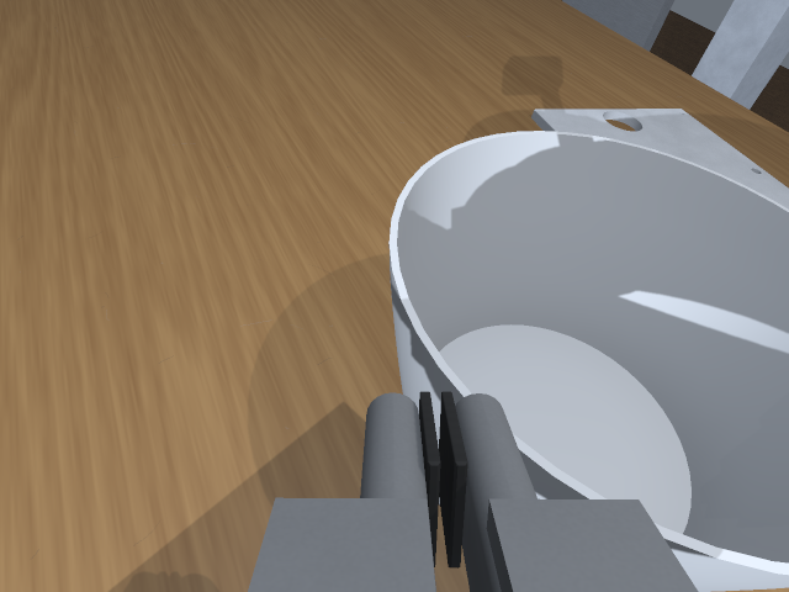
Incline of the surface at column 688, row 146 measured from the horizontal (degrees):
0°
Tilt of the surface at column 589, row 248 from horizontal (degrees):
76°
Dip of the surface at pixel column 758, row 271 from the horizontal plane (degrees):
78°
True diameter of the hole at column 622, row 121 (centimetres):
4 cm
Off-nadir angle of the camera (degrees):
45°
